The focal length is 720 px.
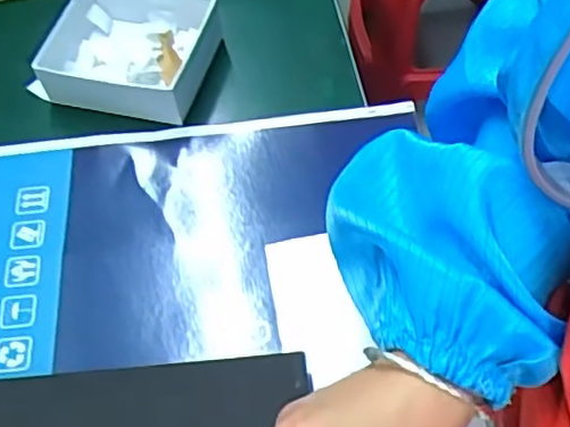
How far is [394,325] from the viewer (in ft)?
0.942

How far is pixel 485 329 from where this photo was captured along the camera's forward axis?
263 millimetres

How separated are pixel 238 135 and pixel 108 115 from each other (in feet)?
0.313

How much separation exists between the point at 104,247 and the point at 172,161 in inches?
2.87

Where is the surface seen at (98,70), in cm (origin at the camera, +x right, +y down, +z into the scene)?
(-13.5, -10.3, 52.4)

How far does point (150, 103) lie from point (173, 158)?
1.61 inches

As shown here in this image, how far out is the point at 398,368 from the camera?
27.5 cm

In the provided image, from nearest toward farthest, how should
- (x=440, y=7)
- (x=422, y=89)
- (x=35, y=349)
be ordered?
(x=35, y=349)
(x=422, y=89)
(x=440, y=7)

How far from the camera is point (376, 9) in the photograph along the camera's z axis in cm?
124.5

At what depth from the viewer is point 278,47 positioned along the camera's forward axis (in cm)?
54.7

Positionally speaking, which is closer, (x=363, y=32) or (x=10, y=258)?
(x=10, y=258)

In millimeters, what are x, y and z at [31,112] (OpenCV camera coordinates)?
(-179, -71, 515)

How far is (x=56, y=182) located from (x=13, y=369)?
0.418ft

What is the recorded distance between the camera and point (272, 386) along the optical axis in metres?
0.382

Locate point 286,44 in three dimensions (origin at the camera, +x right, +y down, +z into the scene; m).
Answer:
(0.001, -0.128, 0.546)

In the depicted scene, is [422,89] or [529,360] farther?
[422,89]

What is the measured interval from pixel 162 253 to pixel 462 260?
0.748ft

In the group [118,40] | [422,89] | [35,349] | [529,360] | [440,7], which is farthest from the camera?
[440,7]

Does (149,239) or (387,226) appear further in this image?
(149,239)

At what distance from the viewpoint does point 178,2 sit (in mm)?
524

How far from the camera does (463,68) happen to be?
0.293 metres

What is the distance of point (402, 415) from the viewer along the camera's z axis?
26.7 centimetres

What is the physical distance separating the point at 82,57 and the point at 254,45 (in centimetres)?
12.7
